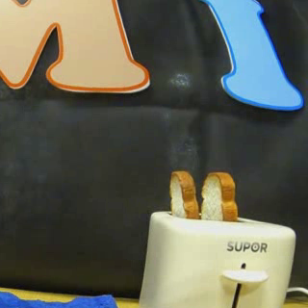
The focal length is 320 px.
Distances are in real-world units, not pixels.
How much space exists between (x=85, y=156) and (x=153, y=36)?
0.867 ft

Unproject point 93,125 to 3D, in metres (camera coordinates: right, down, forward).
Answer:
(-0.088, -0.048, 0.458)

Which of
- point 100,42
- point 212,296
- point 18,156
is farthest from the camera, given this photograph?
point 100,42

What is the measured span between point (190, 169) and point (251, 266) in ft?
0.845

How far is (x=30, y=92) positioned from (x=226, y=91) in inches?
12.42

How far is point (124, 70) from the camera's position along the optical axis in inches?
18.70

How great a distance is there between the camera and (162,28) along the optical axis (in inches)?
19.77

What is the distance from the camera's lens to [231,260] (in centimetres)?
23.5

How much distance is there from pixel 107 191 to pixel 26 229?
0.144 meters

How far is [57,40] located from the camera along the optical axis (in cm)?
45.6

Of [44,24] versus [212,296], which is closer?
[212,296]

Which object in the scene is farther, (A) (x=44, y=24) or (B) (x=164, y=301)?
(A) (x=44, y=24)

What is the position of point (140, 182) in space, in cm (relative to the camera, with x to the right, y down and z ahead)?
(-2.0, 4.8, 46.6)

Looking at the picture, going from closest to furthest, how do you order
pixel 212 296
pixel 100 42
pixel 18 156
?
pixel 212 296
pixel 18 156
pixel 100 42

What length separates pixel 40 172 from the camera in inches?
17.23

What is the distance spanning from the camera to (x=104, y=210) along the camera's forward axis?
17.81 inches

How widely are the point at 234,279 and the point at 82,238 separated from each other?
28.7 centimetres

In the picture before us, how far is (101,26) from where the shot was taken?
0.475 m

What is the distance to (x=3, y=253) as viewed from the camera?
1.381 ft

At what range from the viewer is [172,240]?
25.9 centimetres

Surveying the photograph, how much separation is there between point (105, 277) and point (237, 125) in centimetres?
35.3

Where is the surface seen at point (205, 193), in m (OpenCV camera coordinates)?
(0.070, 0.053, 0.405)

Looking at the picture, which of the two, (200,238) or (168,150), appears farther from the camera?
(168,150)
